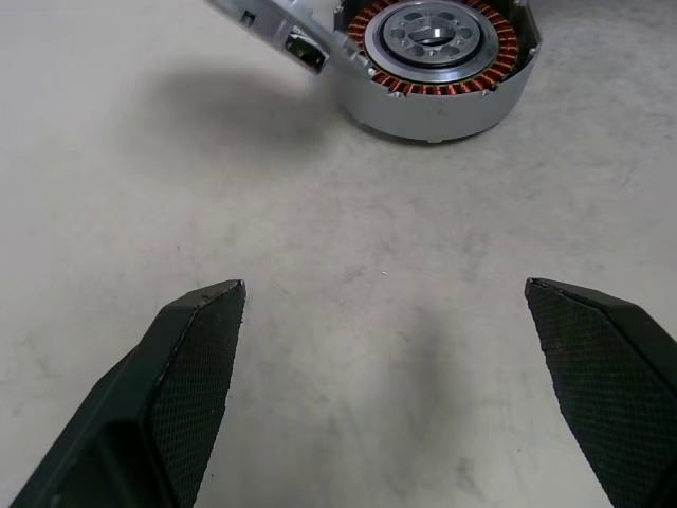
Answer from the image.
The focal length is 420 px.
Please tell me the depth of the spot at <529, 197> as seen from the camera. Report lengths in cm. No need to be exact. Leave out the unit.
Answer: 13
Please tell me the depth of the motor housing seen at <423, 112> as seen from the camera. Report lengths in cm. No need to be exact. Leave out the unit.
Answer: 13
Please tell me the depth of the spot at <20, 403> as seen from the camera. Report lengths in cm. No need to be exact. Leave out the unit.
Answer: 11
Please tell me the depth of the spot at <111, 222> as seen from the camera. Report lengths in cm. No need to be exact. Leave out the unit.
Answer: 14
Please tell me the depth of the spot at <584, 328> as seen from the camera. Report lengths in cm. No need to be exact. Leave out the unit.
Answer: 7
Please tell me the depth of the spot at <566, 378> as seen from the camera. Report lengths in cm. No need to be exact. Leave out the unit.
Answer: 8
